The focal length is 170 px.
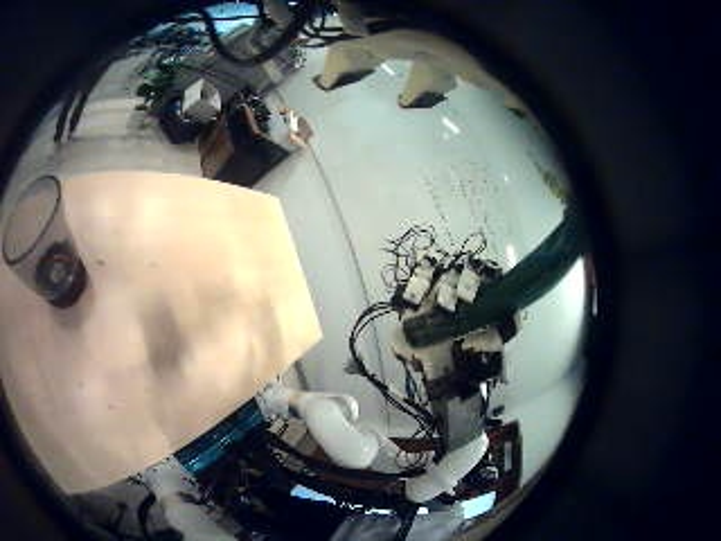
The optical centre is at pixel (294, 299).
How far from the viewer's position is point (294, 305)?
725mm

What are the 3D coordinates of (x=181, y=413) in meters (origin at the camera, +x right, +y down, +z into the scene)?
(-0.271, 0.274, 0.306)

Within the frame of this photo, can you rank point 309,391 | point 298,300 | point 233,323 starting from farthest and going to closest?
1. point 309,391
2. point 298,300
3. point 233,323

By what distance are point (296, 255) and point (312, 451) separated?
1.831m

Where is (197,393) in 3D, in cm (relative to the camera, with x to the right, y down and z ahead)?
(-24.3, 23.5, 35.2)

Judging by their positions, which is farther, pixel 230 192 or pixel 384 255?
pixel 384 255

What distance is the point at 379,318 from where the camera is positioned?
108.4 cm

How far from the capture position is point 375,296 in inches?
42.11

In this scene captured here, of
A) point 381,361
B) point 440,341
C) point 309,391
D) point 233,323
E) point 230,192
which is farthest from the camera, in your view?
point 309,391

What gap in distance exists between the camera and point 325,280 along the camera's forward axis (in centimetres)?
125.0

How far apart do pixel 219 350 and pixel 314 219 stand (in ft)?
3.670

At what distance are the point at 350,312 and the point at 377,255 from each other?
0.441m

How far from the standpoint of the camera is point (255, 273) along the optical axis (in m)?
0.591

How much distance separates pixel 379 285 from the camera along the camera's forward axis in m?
1.036

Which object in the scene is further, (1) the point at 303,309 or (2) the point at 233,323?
(1) the point at 303,309

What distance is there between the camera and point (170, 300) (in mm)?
354

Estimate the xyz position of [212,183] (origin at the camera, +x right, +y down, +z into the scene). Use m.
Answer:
(-0.294, -0.423, 0.496)

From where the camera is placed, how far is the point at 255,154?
1033mm

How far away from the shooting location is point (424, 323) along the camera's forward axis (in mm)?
147

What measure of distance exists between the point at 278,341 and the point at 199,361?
0.967 ft

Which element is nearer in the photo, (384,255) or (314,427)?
(314,427)

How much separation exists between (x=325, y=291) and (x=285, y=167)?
111.3 cm

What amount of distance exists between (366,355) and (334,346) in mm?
264
